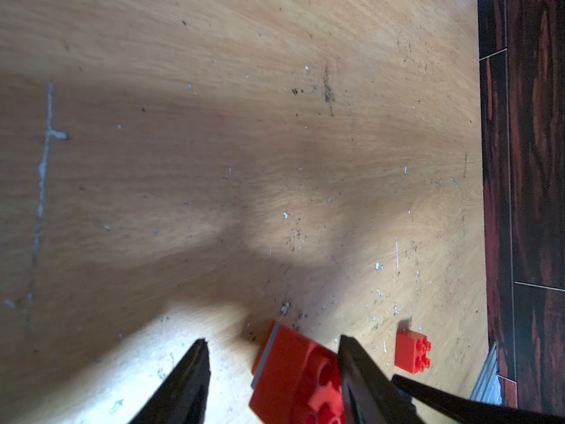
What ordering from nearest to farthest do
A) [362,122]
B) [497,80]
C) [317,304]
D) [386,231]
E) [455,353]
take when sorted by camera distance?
[317,304]
[362,122]
[386,231]
[455,353]
[497,80]

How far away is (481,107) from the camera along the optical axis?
539 millimetres

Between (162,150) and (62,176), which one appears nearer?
(62,176)

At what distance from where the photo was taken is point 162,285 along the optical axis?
0.354ft

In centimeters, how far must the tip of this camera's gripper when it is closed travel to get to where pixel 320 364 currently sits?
2.4

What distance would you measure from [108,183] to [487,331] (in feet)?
2.400

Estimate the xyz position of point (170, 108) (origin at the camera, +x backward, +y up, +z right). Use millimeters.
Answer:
(-111, 46, -53)

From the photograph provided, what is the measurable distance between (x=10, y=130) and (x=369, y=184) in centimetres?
23.0

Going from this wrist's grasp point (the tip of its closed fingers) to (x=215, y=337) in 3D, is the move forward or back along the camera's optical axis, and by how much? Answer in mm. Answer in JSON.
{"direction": "forward", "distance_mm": 31}

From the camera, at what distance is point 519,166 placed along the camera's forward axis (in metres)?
0.509

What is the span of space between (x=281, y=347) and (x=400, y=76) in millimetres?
286

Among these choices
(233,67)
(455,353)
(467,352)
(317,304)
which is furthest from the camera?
(467,352)

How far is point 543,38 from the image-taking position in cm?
46.7

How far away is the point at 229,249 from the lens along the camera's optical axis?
0.431 ft

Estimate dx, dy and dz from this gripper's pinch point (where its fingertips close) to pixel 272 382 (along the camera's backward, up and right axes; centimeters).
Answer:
(-1.5, -2.2, 0.0)

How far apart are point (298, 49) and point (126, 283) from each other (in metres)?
0.169

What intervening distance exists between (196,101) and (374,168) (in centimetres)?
17.5

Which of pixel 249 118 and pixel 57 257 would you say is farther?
pixel 249 118

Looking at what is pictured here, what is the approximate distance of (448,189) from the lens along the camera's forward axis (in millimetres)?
377

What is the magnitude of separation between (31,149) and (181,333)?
0.304 feet

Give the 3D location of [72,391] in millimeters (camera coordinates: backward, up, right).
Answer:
(-87, -65, -81)

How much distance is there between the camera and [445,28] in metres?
0.370

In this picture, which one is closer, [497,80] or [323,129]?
[323,129]

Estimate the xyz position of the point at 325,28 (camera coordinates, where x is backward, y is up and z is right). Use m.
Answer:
(-0.186, 0.132, 0.033)

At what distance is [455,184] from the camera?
15.58 inches

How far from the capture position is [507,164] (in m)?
0.521

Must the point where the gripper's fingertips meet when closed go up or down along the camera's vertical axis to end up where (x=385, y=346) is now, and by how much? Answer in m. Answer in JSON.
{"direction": "down", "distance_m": 0.078}
